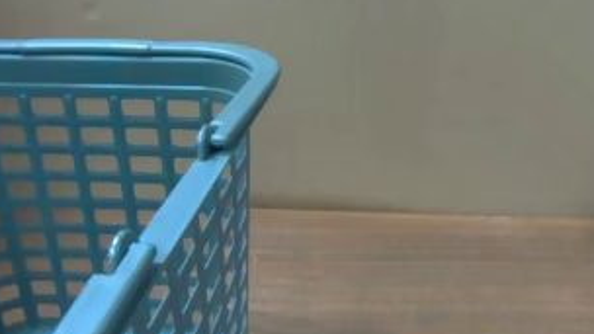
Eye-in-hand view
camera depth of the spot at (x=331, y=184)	30.9 in
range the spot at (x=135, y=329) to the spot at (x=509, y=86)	21.4 in
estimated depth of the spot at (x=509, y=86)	26.9 in
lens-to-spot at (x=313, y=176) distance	30.9 in
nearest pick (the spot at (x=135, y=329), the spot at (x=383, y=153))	The spot at (x=135, y=329)
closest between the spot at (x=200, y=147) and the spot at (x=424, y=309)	The spot at (x=200, y=147)
